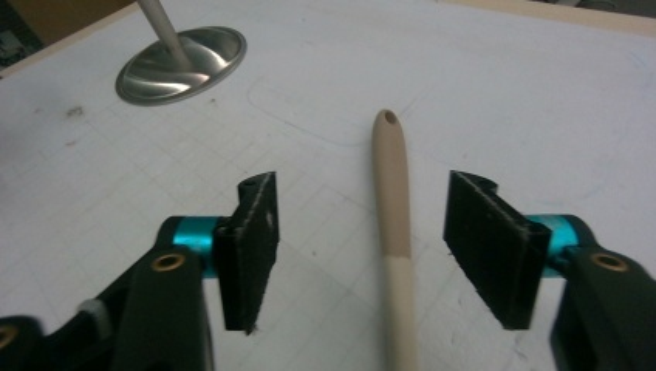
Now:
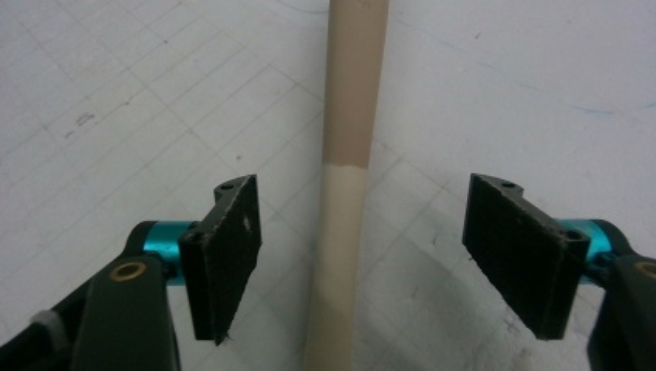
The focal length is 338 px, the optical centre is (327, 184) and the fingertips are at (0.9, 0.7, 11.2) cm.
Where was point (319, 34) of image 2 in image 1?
[356, 161]
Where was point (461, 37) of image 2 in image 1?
[454, 158]
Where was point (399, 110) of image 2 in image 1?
[420, 212]
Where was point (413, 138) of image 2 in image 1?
[433, 231]
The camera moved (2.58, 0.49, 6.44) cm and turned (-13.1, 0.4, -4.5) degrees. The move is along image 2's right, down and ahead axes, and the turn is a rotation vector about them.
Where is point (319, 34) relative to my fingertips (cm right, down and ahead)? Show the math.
Same point in image 1: (356, 161)
Lens distortion: small
With the camera's turn undone = (356, 161) rotated by (13.1, -0.4, 4.5) degrees = (360, 83)
Parallax in y = 83 - 34 = 49 px
Pixels from centre = 83 - 184 = -101 px
Depth = (focal length × move down - pixels from centre × move ahead) / parallax = (338 × 0.49 - (-101) × 6.44) / 49 = (165.62 - (-650.44)) / 49 = 816.06 / 49 = 16.7 cm
Right of the camera = (x - centre x) × depth / focal length = (319 - 327) × 16.7 / 338 = -0.4 cm
Down from the camera = (y - centre y) × depth / focal length = (34 - 184) × 16.7 / 338 = -7.4 cm
From the fingertips = (right, down, depth) - fingertips = (-0.4, -7.4, 16.7) - (0.9, 0.7, 11.2) = (-1.3, -8.1, 5.5) cm
Between the fingers? no
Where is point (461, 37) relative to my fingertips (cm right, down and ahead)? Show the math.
Same point in image 1: (454, 158)
Lens distortion: small
With the camera's turn undone = (454, 158) rotated by (13.1, -0.4, 4.5) degrees = (461, 88)
Parallax in y = 88 - 37 = 51 px
Pixels from centre = 88 - 184 = -96 px
Depth = (focal length × move down - pixels from centre × move ahead) / parallax = (338 × 0.49 - (-96) × 6.44) / 51 = (165.62 - (-618.24)) / 51 = 783.86 / 51 = 15.4 cm
Right of the camera = (x - centre x) × depth / focal length = (461 - 327) × 15.4 / 338 = 6.1 cm
Down from the camera = (y - centre y) × depth / focal length = (37 - 184) × 15.4 / 338 = -6.7 cm
From the fingertips = (right, down, depth) - fingertips = (6.1, -6.7, 15.4) - (0.9, 0.7, 11.2) = (5.2, -7.4, 4.2) cm
Between the fingers? no
